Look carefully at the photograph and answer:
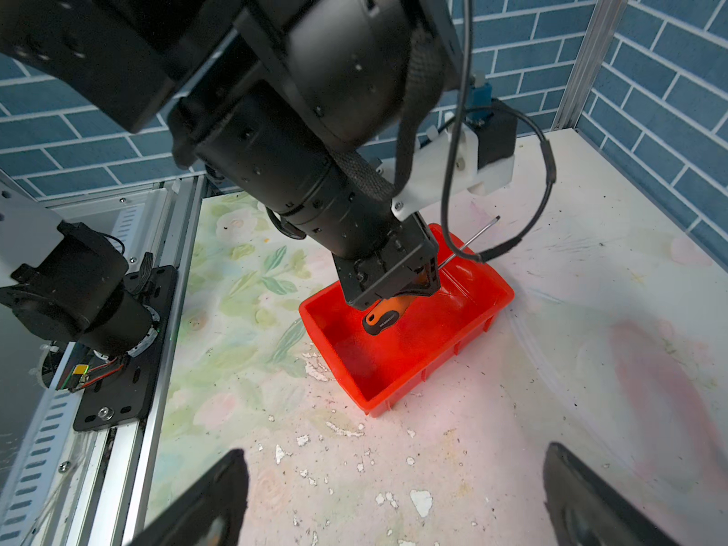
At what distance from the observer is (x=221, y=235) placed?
1.638ft

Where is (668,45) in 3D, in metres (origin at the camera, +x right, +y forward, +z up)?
(0.438, 0.416, 0.308)

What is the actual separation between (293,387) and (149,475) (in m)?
0.150

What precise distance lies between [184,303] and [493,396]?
0.398 metres

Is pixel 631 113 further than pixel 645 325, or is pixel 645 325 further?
pixel 631 113

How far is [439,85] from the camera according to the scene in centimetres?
11.9

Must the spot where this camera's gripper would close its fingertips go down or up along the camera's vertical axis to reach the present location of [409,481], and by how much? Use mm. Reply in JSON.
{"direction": "down", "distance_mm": 126}

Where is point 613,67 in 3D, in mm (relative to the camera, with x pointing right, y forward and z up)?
(431, 505, 332)

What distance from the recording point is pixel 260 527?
0.882 feet

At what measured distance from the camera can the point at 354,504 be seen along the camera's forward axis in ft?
0.884

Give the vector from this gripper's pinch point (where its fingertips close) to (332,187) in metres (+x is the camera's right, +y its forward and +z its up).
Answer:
(-0.023, 0.074, 0.095)

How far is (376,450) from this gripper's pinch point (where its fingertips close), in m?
0.227

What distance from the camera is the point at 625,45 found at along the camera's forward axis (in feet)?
1.568

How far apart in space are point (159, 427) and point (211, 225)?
28.6 cm

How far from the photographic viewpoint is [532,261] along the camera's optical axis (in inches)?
16.26

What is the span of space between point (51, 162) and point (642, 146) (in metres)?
0.968

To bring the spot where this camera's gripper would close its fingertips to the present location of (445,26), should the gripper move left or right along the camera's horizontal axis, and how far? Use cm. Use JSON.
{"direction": "right", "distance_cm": 2.3}

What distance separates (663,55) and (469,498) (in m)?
0.622

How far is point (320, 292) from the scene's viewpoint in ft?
1.093

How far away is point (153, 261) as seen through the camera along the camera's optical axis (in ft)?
1.530

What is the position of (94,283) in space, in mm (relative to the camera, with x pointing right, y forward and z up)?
(-243, 301, -9)

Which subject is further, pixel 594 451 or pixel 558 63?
pixel 558 63

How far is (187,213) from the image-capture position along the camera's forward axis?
0.534 metres

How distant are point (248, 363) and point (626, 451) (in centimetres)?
39.7

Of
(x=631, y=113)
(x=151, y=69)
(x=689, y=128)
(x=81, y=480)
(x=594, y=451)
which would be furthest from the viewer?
(x=631, y=113)

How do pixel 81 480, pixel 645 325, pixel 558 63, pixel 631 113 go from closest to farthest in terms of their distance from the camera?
pixel 81 480, pixel 645 325, pixel 631 113, pixel 558 63

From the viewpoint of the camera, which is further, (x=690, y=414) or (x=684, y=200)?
(x=684, y=200)
